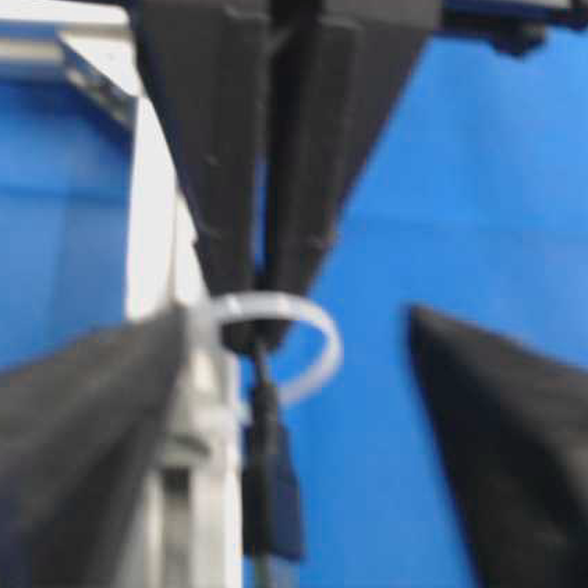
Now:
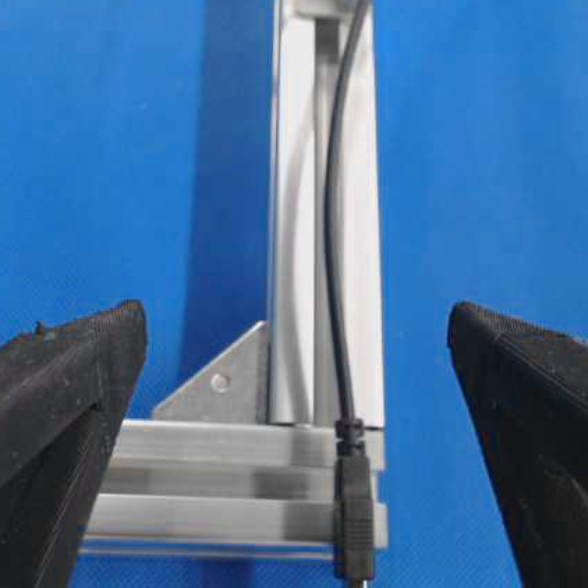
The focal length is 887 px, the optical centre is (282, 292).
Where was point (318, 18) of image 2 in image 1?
[168, 468]
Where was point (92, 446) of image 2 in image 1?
on the gripper
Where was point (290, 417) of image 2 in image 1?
out of view
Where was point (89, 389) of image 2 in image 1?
on the gripper
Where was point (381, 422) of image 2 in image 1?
out of view
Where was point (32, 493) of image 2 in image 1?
on the gripper
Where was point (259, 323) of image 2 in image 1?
out of view
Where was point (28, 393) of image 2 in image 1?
on the gripper
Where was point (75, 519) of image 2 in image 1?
on the gripper
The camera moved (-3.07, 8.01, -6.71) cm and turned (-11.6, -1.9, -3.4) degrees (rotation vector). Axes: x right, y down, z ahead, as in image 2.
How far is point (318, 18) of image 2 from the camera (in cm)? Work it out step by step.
Same point in image 1: (168, 468)
Lens distortion: small
With the camera's turn undone = (168, 468) rotated by (11.6, 1.9, 3.4) degrees = (195, 280)
Parallax in y = 280 − 18 = 262 px
Pixels from centre = 280 − 292 = -12 px
Depth = (focal length × move down − pixels from centre × move ahead) / parallax = (887 × 8.01 − (-12) × (-6.71)) / 262 = (7104.87 − 80.52) / 262 = 7024.35 / 262 = 26.8 cm
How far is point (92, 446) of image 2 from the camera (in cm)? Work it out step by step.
Same point in image 1: it moves with the camera, so can't triangulate
Depth by eye ≈ 13.3 cm
